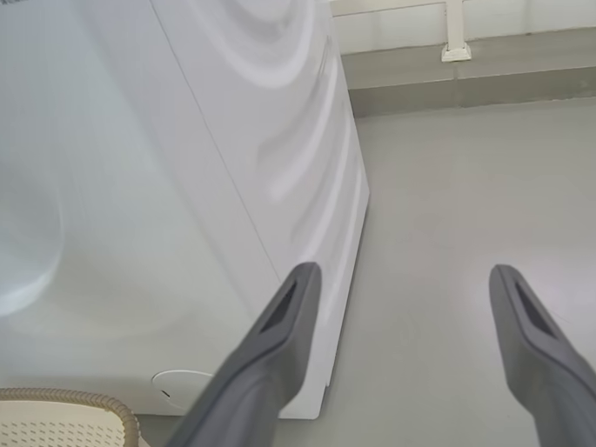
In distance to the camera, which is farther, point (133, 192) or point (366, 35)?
point (366, 35)

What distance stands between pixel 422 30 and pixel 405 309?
73.3 cm

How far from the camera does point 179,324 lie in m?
0.38

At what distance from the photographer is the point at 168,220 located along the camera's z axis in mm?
288

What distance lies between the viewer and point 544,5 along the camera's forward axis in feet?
2.85

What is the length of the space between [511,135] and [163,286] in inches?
26.89

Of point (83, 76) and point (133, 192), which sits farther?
point (133, 192)

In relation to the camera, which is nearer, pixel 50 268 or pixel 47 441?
pixel 50 268

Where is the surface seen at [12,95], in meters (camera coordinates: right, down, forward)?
(-0.160, -0.073, 0.272)

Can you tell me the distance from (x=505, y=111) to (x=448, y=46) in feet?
0.68

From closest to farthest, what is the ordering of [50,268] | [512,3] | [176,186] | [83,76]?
[83,76]
[176,186]
[50,268]
[512,3]

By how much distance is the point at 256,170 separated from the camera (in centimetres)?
34.8

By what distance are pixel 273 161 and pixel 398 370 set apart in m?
0.28

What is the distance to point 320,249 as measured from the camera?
18.85 inches

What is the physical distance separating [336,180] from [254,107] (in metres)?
0.21

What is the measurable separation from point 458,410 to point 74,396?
371mm

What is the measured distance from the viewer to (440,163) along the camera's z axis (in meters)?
0.75

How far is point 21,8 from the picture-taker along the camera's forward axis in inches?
8.35

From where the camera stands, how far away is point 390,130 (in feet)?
2.90

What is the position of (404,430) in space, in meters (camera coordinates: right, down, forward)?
(0.109, 0.215, 0.434)

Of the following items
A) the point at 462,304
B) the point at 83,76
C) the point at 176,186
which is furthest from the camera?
the point at 462,304

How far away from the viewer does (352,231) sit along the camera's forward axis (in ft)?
1.98

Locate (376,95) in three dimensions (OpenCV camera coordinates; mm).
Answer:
(168, -279, 904)
